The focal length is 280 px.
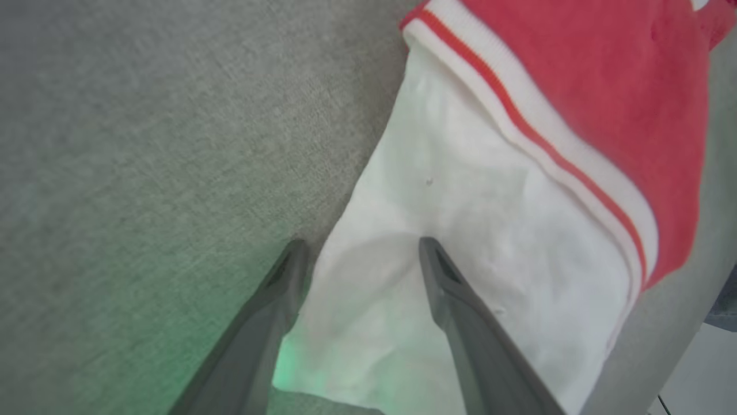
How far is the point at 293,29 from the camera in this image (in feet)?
0.38

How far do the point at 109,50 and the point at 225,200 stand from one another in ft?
0.22

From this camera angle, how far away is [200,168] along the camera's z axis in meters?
0.10

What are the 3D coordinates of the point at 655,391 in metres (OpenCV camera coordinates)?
(0.222, 0.147, 0.200)

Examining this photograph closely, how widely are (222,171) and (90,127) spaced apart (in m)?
0.05

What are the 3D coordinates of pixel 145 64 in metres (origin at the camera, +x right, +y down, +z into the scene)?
(-0.080, -0.050, 0.100)

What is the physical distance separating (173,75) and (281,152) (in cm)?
4.8

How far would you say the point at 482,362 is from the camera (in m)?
0.06

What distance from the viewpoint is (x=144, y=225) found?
0.10m

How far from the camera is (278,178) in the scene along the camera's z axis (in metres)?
0.11

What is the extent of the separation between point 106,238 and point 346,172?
0.287 feet

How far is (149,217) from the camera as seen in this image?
0.320ft

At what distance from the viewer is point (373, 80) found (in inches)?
4.80

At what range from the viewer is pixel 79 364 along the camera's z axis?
0.09 meters

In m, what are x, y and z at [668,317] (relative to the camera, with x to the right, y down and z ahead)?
(0.221, 0.085, 0.193)

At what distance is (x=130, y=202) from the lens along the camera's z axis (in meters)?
0.10
